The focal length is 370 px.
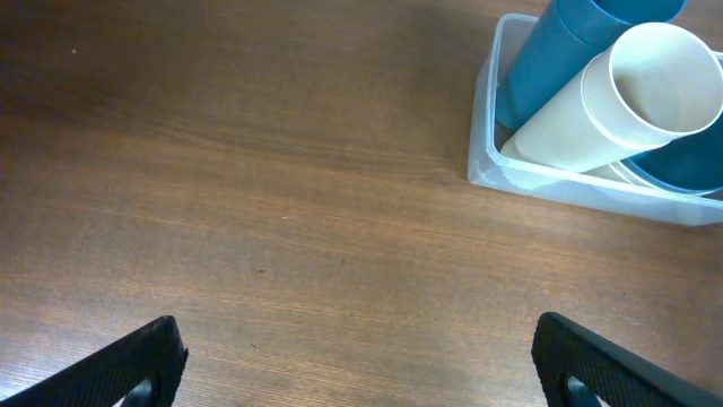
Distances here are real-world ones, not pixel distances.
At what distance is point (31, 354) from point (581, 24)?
1.979 ft

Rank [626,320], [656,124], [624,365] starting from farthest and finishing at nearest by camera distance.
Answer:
[626,320] → [656,124] → [624,365]

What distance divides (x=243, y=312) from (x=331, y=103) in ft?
0.898

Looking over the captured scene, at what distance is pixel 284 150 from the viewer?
451 mm

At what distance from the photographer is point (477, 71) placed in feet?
1.652

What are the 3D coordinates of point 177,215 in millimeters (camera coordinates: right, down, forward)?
(-212, 13, 420)

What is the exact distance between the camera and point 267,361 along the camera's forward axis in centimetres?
38.2

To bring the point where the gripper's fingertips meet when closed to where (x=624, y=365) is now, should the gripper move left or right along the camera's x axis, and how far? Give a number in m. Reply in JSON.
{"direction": "right", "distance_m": 0.048}

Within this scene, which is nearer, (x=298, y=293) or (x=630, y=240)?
(x=298, y=293)

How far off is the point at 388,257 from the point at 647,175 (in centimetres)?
27.8

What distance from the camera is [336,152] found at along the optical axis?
1.489 feet

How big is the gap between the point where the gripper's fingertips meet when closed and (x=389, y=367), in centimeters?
32.4

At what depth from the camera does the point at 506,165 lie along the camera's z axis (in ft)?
1.171

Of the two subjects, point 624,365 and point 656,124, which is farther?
point 656,124

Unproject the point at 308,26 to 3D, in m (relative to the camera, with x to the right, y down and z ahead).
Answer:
(-0.074, -0.246, 0.507)

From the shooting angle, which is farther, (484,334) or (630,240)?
(630,240)

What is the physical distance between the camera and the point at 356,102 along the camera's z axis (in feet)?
1.562

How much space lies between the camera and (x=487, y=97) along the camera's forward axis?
38.1 centimetres

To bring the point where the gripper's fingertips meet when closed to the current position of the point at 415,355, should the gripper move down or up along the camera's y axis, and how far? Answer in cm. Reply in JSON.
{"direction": "down", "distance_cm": 12.8}

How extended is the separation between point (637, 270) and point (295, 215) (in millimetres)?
412

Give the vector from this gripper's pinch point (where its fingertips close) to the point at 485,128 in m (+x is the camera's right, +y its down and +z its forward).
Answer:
(0.124, -0.110, 0.273)

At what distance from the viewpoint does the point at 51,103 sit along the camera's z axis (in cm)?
45.1

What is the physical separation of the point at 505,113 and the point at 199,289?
16.33 inches

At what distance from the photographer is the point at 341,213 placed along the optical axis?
17.02 inches

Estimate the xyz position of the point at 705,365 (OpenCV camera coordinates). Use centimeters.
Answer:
(38.3, 18.0, 40.6)

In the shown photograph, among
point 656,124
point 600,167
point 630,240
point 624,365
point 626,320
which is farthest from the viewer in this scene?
point 630,240

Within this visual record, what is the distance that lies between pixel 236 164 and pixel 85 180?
175 mm
